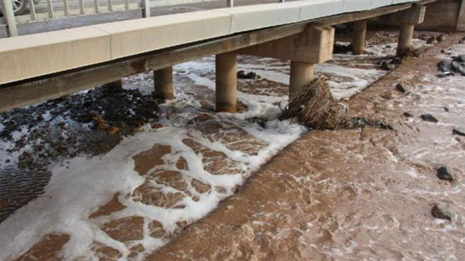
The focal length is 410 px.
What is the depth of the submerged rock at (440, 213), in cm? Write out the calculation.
Edge pixels: (431, 208), (451, 219)
Physical span ≈ 33.7 cm
Span in the image = √((451 - 431)² + (219 - 208)²) = 23 px
Distance from the camera = focal length · physical span / span in the image = 410 · 33.7 / 23 = 600.7 cm
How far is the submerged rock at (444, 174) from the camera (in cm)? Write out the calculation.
Edge pixels: (436, 175), (452, 175)
Physical span ≈ 27.4 cm
Span in the image = 452 - 436 = 16 px
Distance from the camera = focal length · physical span / span in the image = 410 · 27.4 / 16 = 702.1 cm
